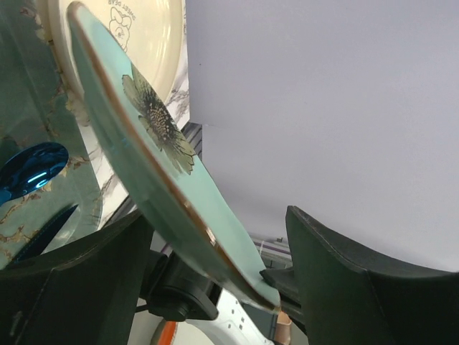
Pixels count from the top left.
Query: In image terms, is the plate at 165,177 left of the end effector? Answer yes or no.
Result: yes
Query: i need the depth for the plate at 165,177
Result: around 3.6 inches
